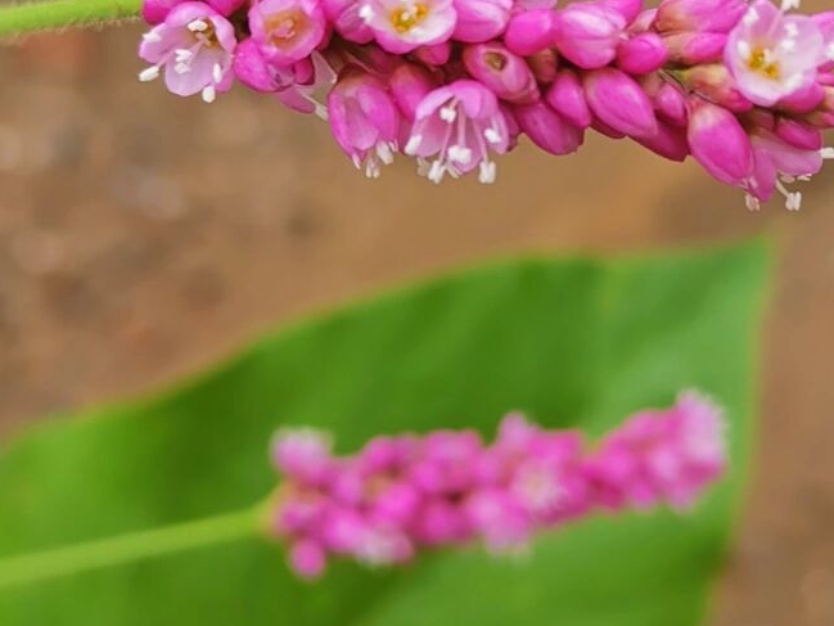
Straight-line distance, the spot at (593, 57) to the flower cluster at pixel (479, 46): 0.5 cm.
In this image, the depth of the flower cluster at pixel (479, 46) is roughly 12.8 cm.
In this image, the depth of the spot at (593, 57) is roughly 12.8 cm.
